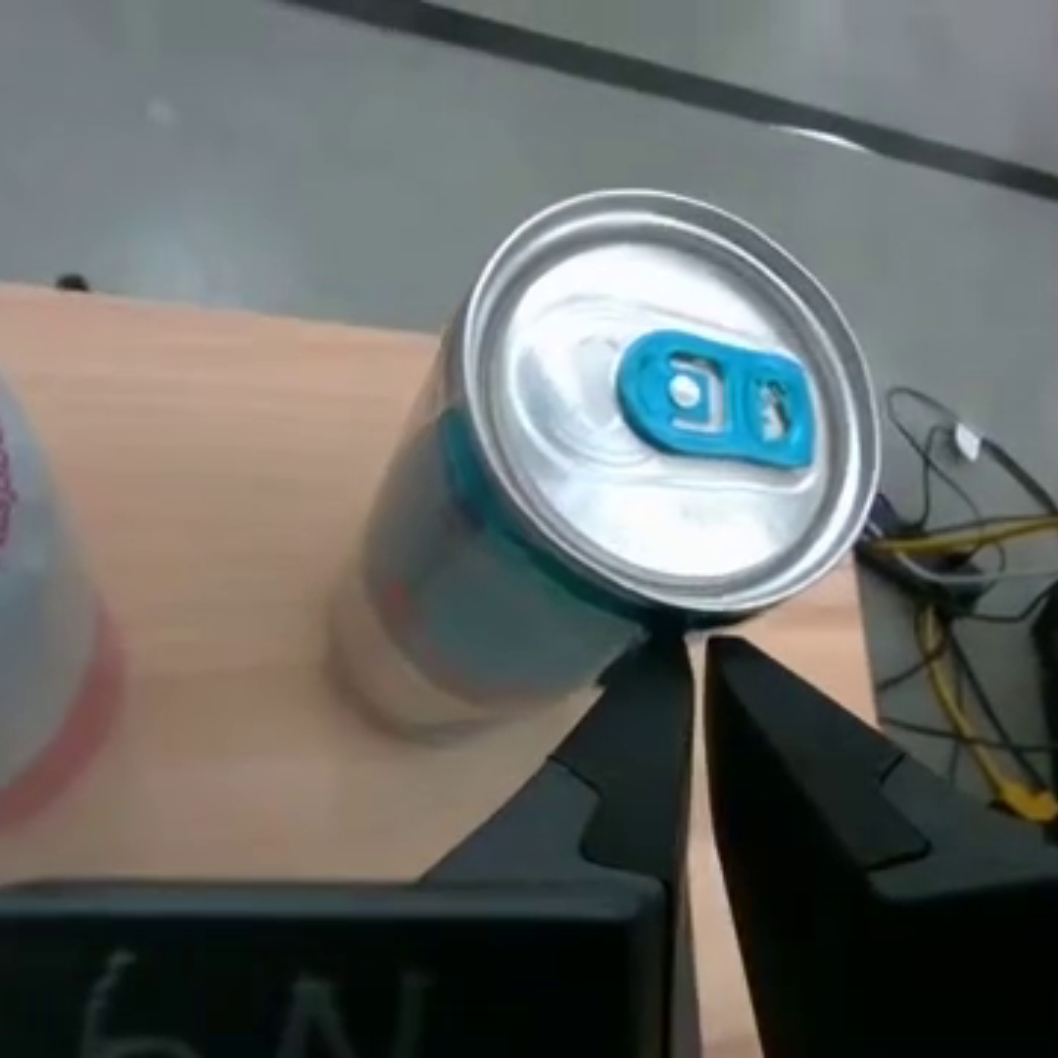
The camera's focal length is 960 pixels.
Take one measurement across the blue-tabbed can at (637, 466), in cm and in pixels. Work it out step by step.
Real span ≈ 7.1 cm
Endpoints: (537, 703), (742, 222)
Apparent span = √((742 - 537)² + (703 - 222)²) = 523 px
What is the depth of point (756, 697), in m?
0.087
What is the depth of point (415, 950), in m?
0.034
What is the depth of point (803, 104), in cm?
179.1
